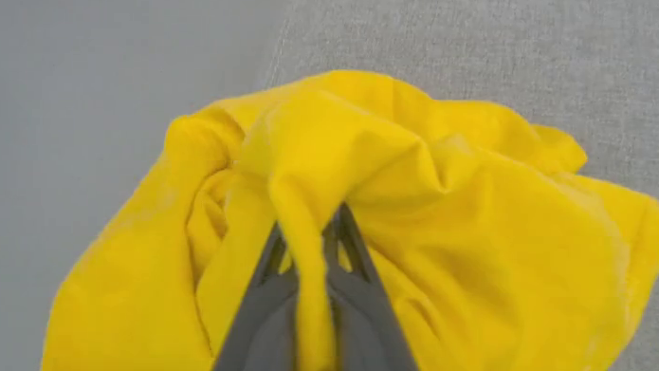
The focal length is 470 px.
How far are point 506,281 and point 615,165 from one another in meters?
0.124

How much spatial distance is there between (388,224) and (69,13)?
88.2 cm

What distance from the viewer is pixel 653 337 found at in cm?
17.9

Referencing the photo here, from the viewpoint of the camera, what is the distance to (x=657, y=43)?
225 millimetres

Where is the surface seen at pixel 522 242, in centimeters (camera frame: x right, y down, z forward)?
(4.8, 1.4, 12.0)

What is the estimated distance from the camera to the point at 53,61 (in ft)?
2.470

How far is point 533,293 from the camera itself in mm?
119

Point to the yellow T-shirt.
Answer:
[472, 236]

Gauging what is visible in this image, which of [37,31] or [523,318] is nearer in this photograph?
[523,318]

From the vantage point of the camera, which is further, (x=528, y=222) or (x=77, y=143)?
(x=77, y=143)

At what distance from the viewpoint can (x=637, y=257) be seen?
0.153 meters

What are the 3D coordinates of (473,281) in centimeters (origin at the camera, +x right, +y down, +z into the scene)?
(3.4, 2.3, 11.6)

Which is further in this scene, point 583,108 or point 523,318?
point 583,108

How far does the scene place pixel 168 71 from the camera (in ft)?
2.355

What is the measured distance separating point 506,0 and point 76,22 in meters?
0.776

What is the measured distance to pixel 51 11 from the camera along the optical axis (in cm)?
79.1

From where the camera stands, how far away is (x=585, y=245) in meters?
0.121

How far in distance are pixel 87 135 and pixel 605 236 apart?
0.733 meters
